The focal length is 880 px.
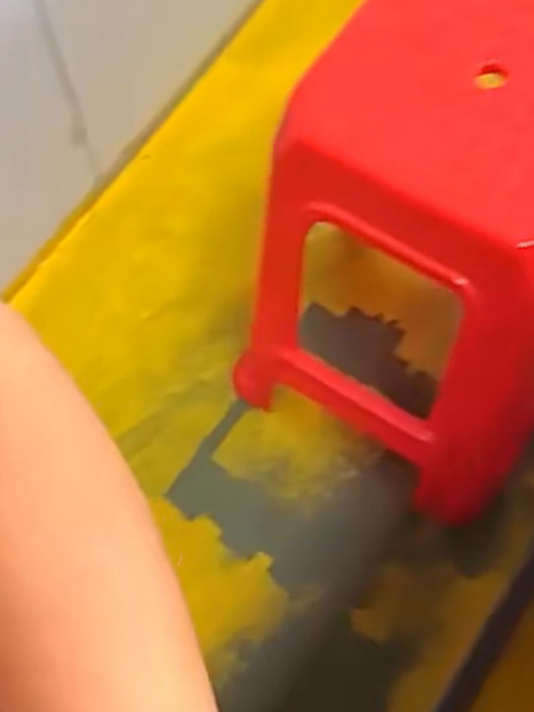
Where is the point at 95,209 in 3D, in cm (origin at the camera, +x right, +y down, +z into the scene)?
(-28.6, -24.0, 148.9)

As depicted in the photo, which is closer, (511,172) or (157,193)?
(511,172)

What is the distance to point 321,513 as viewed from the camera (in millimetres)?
1210

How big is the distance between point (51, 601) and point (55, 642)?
0.033 ft

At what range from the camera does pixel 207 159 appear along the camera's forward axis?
1.483 m

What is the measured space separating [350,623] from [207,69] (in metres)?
0.973

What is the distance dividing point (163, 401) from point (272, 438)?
0.574 ft

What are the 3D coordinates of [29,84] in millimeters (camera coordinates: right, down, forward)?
(-338, -381, 1286)

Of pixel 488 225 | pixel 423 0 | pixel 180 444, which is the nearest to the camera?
pixel 488 225

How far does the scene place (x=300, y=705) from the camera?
1101 mm

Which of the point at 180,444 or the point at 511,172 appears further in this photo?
the point at 180,444

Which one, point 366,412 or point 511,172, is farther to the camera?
point 366,412

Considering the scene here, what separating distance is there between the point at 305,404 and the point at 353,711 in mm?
429

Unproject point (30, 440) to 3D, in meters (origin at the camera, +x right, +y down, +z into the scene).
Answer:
(-0.063, 0.022, 0.229)

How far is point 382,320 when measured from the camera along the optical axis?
1341 millimetres

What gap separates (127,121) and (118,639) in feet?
4.287

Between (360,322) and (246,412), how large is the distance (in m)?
0.221

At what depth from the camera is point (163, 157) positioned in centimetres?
149.7

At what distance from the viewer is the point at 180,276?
55.28 inches

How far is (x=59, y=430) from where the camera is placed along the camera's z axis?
0.236m

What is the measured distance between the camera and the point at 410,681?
46.71 inches

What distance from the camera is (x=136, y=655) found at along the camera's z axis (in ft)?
0.703

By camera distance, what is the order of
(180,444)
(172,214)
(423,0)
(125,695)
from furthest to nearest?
(172,214) → (180,444) → (423,0) → (125,695)
